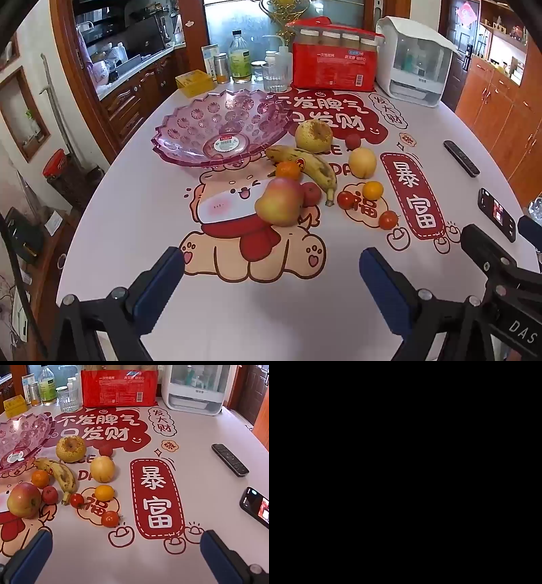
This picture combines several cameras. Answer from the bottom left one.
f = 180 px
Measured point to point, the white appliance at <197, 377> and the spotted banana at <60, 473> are 58 centimetres apart.
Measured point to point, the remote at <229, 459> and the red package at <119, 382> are 45 centimetres apart.
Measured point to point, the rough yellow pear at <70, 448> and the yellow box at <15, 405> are 49 centimetres apart.
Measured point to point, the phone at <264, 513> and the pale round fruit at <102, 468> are 37 centimetres apart.
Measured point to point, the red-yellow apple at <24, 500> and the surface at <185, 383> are 63 centimetres apart.
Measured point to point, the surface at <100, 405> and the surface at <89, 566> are 56 centimetres apart.
